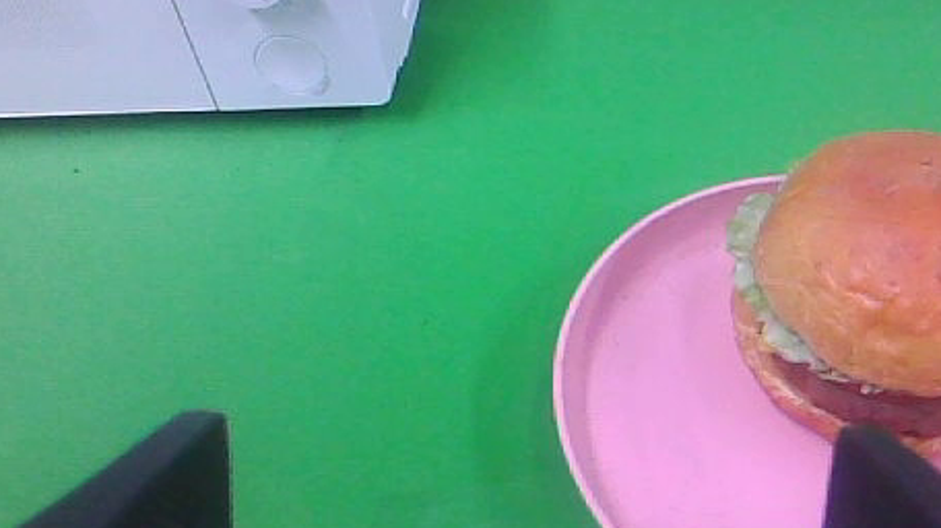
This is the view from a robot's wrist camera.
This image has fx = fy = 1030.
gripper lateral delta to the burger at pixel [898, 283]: Right: 115 millimetres
